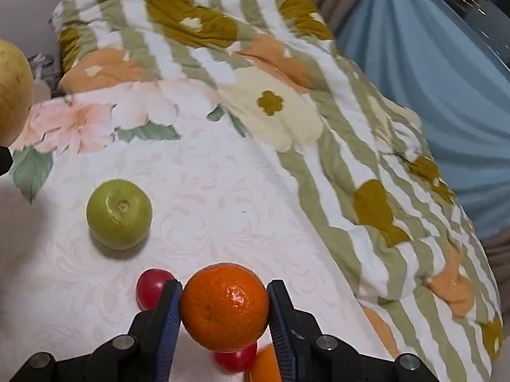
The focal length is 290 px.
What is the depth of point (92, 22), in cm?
68.0
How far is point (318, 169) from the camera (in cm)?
63.4
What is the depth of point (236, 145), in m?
0.321
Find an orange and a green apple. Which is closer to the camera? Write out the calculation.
Orange: at (225, 298), depth ≈ 10.0 cm
Green apple: at (120, 211), depth ≈ 19.1 cm
Depths: 10.0 < 19.1
Closer to the camera: orange
